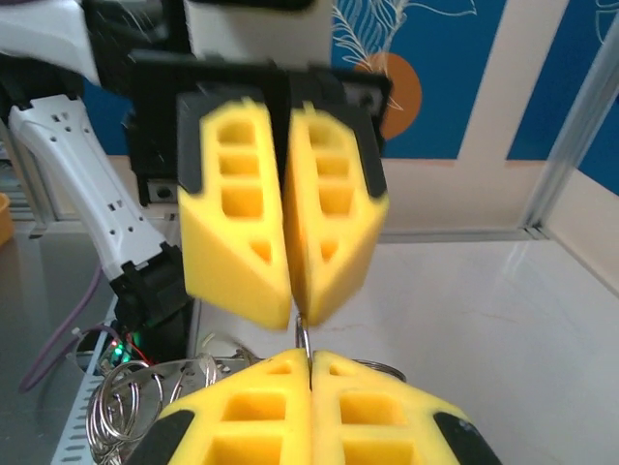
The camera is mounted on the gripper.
Taking depth into account, the spot at pixel (100,263) and the spot at pixel (427,184) are 63.4 centimeters apart.
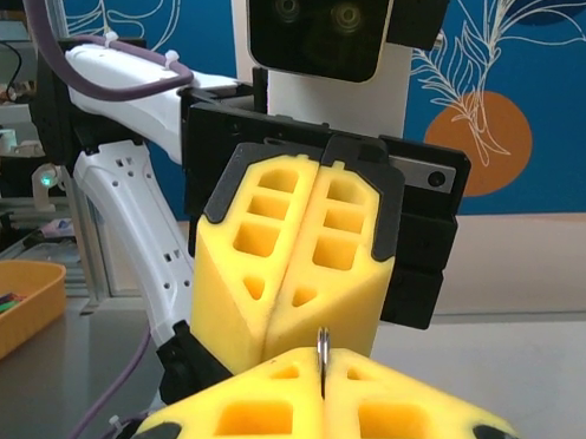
Taking depth into account, the spot at pixel (53,371) and the spot at pixel (559,362) are 64.5 centimeters apart.
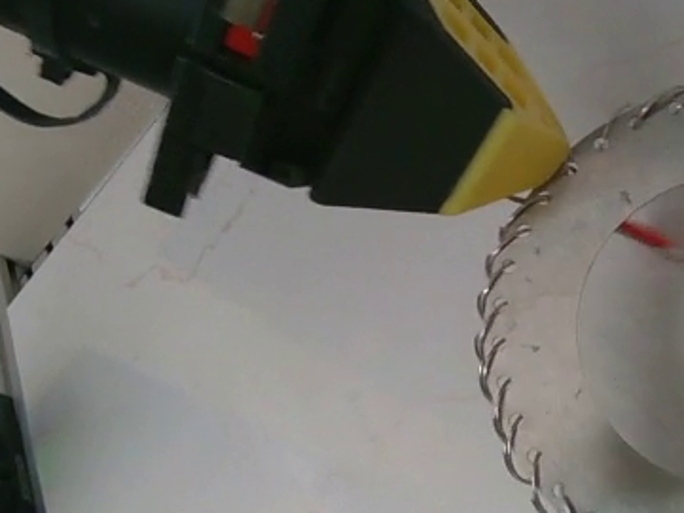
Taking depth into account, the spot at pixel (196,419) and the spot at pixel (260,508) are 8.1 centimeters apart.
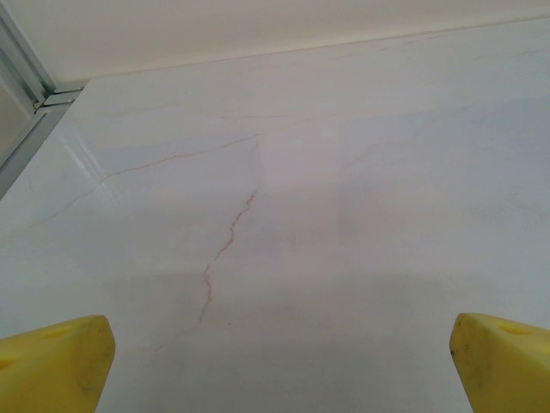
Taking depth into account, the spot at pixel (62,13) and the spot at pixel (120,70) are 8.3 centimeters apart.
